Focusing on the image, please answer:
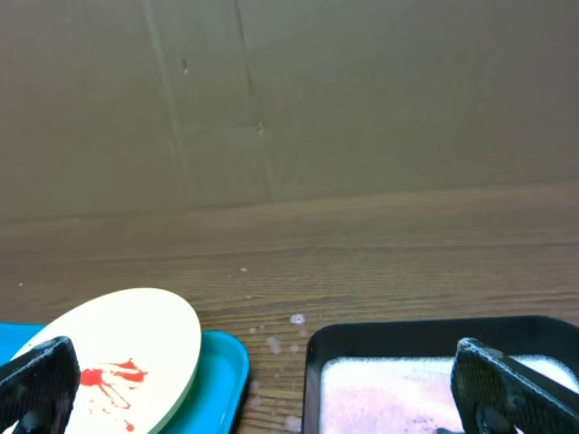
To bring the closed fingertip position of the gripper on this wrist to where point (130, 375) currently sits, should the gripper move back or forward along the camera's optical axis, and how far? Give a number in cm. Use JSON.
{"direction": "forward", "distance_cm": 23.2}

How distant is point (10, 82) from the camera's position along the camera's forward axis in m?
0.652

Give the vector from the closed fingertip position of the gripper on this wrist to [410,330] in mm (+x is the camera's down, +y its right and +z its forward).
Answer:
(52, 98, 209)

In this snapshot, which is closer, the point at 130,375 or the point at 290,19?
the point at 130,375

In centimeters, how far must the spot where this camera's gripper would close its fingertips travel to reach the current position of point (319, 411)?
21.6

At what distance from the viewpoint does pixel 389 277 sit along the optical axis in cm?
42.9

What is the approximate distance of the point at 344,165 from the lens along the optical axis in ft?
2.028

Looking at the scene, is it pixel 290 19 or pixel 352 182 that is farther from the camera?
pixel 352 182

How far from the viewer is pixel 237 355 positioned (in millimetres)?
332

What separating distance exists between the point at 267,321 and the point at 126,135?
0.446 metres

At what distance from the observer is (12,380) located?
0.069 metres

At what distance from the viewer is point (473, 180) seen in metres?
0.595

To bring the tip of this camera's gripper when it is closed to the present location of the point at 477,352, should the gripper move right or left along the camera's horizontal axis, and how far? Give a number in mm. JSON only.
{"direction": "right", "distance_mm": 47}

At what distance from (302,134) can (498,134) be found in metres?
0.276

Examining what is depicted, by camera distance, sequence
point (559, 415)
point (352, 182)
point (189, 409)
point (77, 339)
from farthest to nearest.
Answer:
point (352, 182)
point (77, 339)
point (189, 409)
point (559, 415)

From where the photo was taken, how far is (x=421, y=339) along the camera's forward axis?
1.000 feet

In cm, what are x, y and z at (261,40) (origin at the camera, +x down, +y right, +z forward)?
(-25.5, -4.1, 56.1)

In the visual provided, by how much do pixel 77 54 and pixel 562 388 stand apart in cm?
73.1

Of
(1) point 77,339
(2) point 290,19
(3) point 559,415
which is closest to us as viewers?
(3) point 559,415

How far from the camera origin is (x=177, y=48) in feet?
1.916

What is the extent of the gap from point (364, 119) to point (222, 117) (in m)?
0.221

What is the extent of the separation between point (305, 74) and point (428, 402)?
0.452 meters

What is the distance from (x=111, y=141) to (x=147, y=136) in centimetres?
7.3

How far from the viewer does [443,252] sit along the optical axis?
45.8cm

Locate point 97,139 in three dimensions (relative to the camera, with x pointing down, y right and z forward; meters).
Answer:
(-0.138, -0.341, 0.670)

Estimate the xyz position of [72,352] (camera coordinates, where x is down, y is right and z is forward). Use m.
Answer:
(0.033, -0.053, 0.092)

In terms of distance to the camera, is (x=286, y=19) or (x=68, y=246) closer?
(x=286, y=19)
